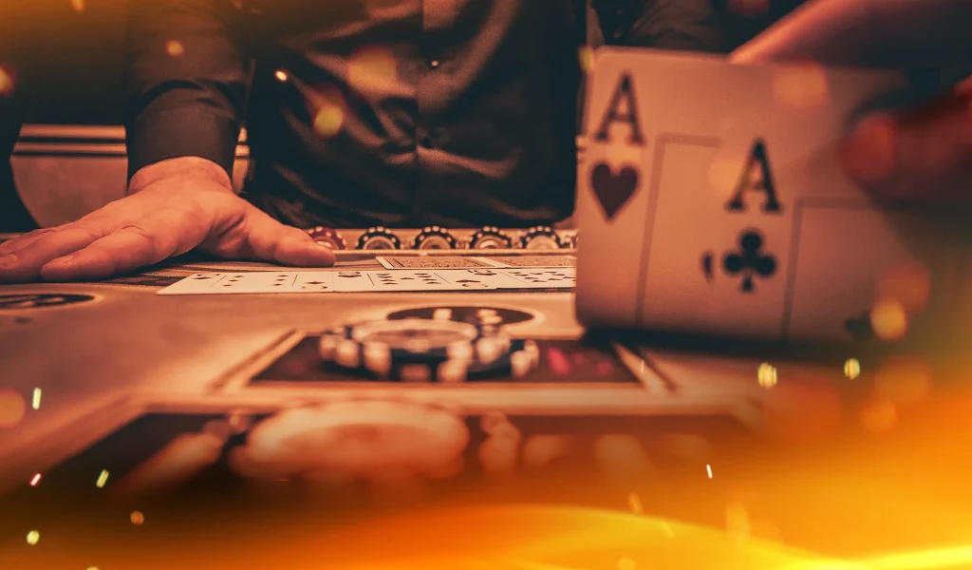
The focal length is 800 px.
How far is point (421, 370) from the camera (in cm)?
17.4
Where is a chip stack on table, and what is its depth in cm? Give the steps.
Position in the image: (429, 351)
Edge pixels: (320, 347), (537, 354)
Apparent size = sqrt((537 - 320)^2 + (354 - 347)^2) = 217 px
True size: about 4.9 cm
Depth = focal length * true size / apparent size = 800 * 4.9 / 217 = 18.1 cm
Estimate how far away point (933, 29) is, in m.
0.20
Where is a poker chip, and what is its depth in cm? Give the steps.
Position in the image: (355, 440)
Edge pixels: (246, 447), (468, 434)
Apparent size = sqrt((468 - 246)^2 + (447 - 434)^2) = 222 px
True size: about 4.1 cm
Depth = focal length * true size / apparent size = 800 * 4.1 / 222 = 14.8 cm
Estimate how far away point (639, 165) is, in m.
0.21
